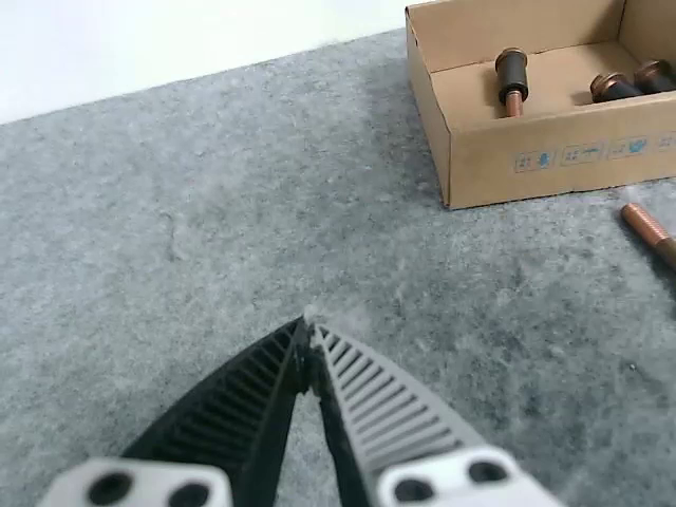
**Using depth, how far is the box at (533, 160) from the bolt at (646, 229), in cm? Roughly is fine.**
6 cm

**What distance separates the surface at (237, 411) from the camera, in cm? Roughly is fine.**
9 cm

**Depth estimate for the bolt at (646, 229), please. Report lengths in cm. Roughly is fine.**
22 cm

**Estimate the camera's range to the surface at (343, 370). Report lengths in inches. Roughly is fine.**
4 in

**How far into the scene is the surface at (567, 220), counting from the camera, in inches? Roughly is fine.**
10 in

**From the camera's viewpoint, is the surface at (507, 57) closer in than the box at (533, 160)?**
no

